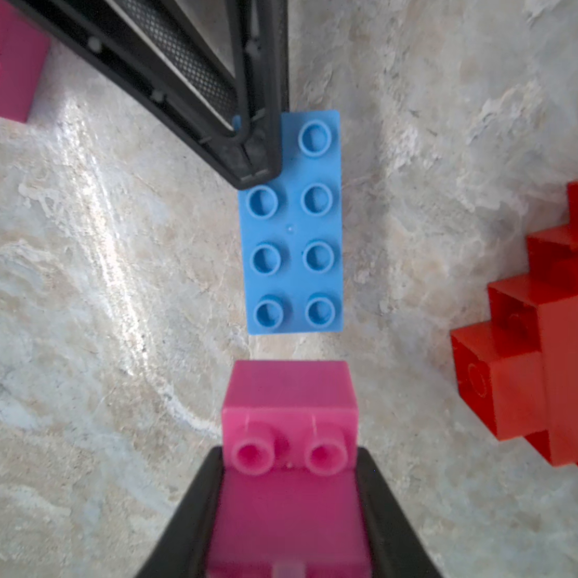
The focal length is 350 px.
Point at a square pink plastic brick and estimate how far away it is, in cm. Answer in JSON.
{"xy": [290, 402], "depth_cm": 8.2}
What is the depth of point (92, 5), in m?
0.076
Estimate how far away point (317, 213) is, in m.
0.105
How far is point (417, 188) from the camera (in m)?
0.146
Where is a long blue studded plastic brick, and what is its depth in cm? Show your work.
Pixel: (293, 224)
Edge pixels: (240, 224), (342, 221)
Apparent span = √((342 − 240)² + (224 − 221)²) = 102 px
Physical span ≈ 3.1 cm
Distance from the camera = focal length × physical span ÷ apparent span = 350 × 3.1 ÷ 102 = 10.6 cm
